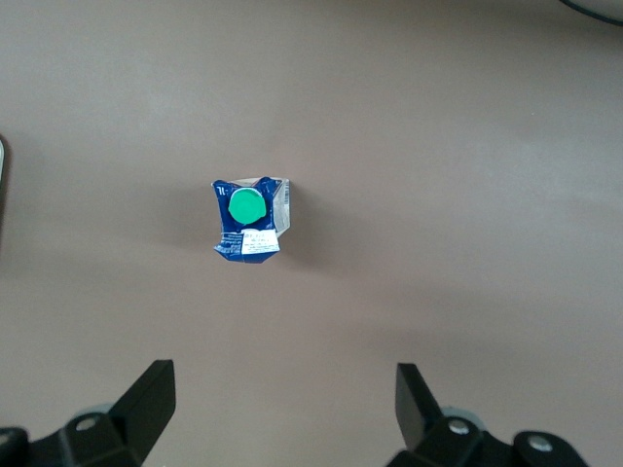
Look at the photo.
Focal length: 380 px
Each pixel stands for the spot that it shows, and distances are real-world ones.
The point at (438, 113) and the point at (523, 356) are 39 centimeters apart.
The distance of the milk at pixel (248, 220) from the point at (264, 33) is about 31 centimeters.
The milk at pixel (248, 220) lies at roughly 36 centimeters from the camera.
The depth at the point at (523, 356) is 58 centimeters.
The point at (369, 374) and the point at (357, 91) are 42 centimeters apart.
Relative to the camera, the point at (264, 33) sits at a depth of 51 centimeters.
